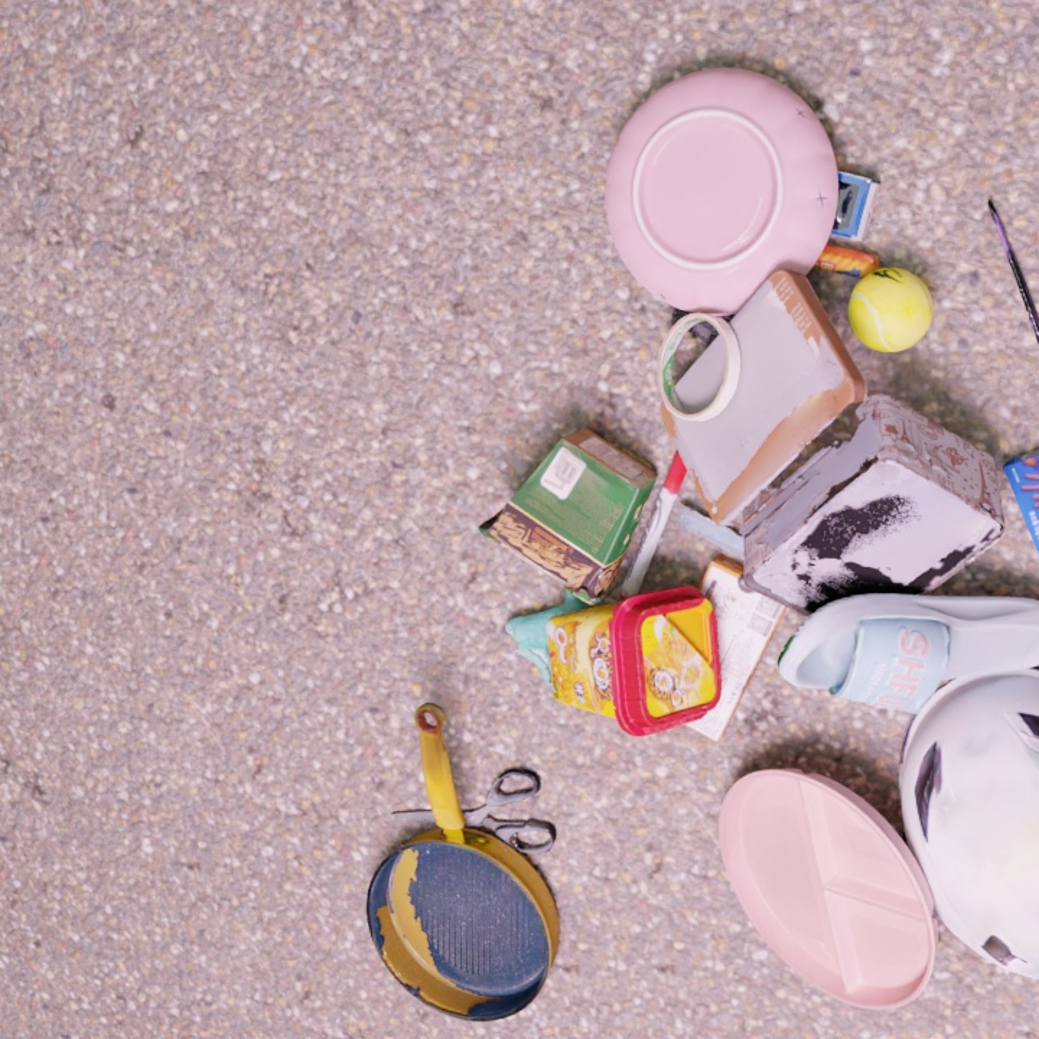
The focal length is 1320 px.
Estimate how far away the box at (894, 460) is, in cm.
102.9
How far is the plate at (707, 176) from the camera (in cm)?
103.7
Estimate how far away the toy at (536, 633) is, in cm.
120.6
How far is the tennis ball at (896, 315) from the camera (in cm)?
103.4
